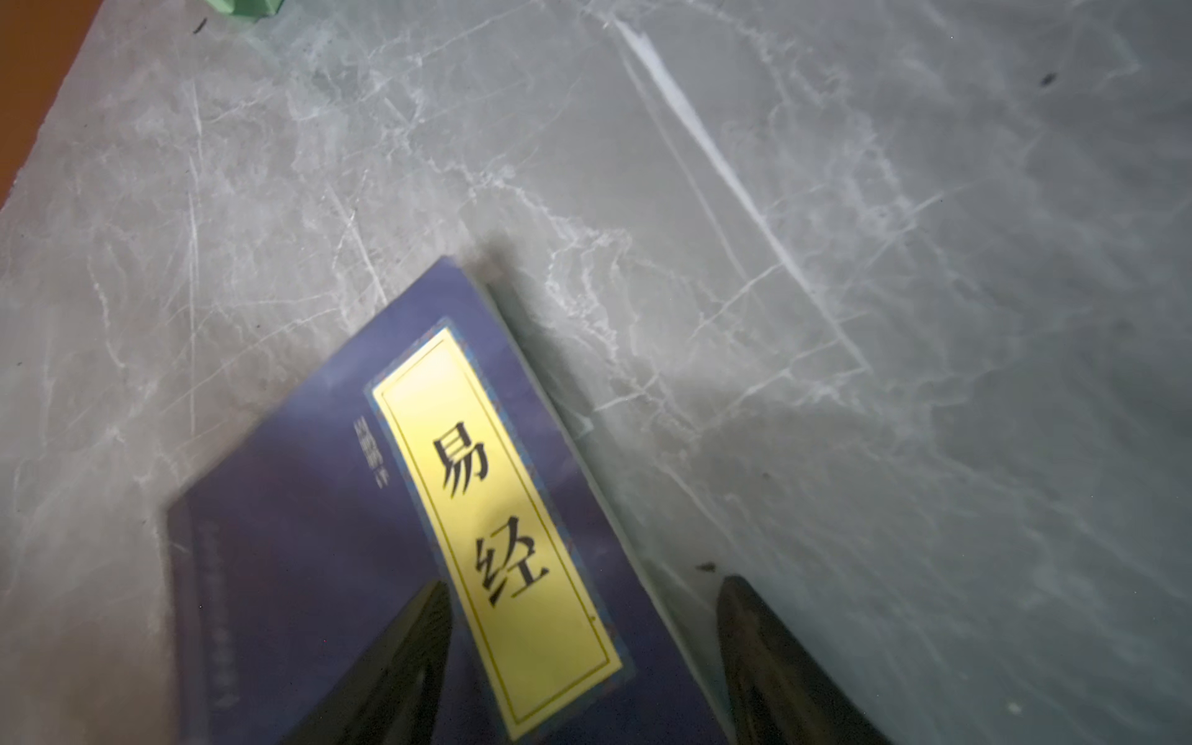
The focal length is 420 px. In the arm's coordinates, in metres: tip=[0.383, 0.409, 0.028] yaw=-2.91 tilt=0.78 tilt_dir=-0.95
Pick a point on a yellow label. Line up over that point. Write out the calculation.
Yellow label: pixel (540, 634)
Spot straight below the gripper: (583, 595)
Error right in the picture ≈ -0.010 m
Error up in the picture ≈ -0.009 m
Picture right, in the arm's axes = (cos(yaw), sin(yaw)) = (cos(-2.91), sin(-2.91)) = (-0.973, -0.230)
Picture up, in the arm's axes = (-sin(yaw), cos(yaw)) = (0.230, -0.973)
Move = error right * picture right + error up * picture up = -0.010 * (-0.973, -0.230) + (-0.009) * (0.230, -0.973) = (0.008, 0.011) m
Target = tip + move = (0.383, 0.409) + (0.008, 0.011) = (0.391, 0.420) m
Length of the move = sqrt(0.008^2 + 0.011^2) = 0.014 m
Lined up already (within 0.02 m)? 0.014 < 0.02, so yes
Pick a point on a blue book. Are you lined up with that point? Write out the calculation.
Blue book: pixel (411, 474)
Spot straight below the gripper: (583, 595)
Error right in the picture ≈ -0.052 m
Error up in the picture ≈ 0.026 m
Picture right, in the arm's axes = (cos(yaw), sin(yaw)) = (cos(-2.91), sin(-2.91)) = (-0.973, -0.230)
Picture up, in the arm's axes = (-sin(yaw), cos(yaw)) = (0.230, -0.973)
Move = error right * picture right + error up * picture up = -0.052 * (-0.973, -0.230) + 0.026 * (0.230, -0.973) = (0.057, -0.013) m
Target = tip + move = (0.383, 0.409) + (0.057, -0.013) = (0.440, 0.396) m
Length of the move = sqrt(0.057^2 + (-0.013)^2) = 0.058 m
Lined up (within 0.02 m)? 0.058 >= 0.02, so no
